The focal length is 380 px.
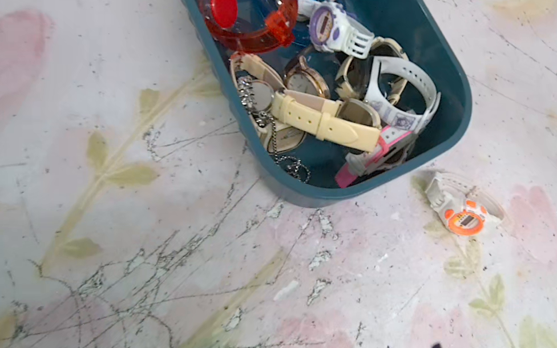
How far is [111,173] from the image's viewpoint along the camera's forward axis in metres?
0.278

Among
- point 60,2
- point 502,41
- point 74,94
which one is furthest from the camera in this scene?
point 502,41

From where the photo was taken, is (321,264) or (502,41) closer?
(321,264)

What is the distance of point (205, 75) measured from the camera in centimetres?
30.8

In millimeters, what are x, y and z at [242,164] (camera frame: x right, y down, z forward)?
(-23, -7, 288)

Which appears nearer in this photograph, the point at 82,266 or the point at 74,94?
the point at 82,266

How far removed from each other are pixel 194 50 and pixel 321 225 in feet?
0.521

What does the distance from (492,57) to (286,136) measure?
241 mm

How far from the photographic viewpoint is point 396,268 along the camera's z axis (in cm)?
27.4

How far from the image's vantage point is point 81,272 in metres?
0.257

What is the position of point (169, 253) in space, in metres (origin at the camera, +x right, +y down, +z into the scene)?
(-0.065, 0.046, 0.265)

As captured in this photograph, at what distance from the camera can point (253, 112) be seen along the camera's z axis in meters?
0.269

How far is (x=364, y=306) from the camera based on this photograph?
26.4 centimetres

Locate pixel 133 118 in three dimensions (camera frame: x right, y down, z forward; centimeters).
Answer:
(-9.5, -3.7, 29.1)

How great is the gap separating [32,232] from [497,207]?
0.317m

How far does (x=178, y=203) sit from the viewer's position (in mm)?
275

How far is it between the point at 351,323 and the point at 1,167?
23.4cm

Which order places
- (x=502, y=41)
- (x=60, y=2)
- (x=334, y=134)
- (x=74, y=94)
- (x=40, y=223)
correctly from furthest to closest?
(x=502, y=41), (x=60, y=2), (x=74, y=94), (x=40, y=223), (x=334, y=134)

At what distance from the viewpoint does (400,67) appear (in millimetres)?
291

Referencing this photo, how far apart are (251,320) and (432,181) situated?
0.160m

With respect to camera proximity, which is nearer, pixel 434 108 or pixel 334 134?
pixel 334 134

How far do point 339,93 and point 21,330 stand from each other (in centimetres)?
22.9

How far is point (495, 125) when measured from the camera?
1.072ft
